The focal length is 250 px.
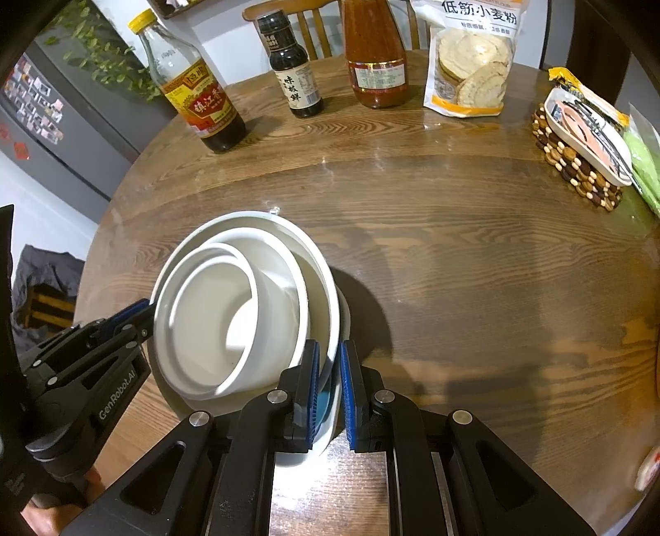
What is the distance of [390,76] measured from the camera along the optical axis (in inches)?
8.28

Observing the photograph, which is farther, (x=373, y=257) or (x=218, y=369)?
(x=373, y=257)

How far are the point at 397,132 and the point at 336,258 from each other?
0.168 meters

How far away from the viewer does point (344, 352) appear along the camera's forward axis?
0.351 ft

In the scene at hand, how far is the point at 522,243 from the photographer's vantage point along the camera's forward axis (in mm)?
174

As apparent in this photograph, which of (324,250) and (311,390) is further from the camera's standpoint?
(324,250)

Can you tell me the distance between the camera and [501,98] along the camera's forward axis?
0.190 m

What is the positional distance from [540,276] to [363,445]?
204 millimetres

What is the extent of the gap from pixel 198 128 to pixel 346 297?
281 mm

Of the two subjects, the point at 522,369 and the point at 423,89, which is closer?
the point at 522,369

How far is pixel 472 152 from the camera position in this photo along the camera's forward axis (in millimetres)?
214

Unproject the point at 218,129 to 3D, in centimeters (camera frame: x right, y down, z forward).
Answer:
(-14.0, -19.6, 26.3)

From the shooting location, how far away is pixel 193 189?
0.963ft

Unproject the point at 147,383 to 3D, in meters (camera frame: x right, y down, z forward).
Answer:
(-0.202, 0.114, 0.216)

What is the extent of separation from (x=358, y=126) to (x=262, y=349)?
0.268m

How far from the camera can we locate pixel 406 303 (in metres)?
0.185

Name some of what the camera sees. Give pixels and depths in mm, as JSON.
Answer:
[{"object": "round wooden table", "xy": [453, 256], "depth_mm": 187}, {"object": "nested white bowls", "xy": [231, 322], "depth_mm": 170}, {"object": "vinegar bottle", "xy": [194, 94], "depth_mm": 204}]

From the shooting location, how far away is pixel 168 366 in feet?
0.415
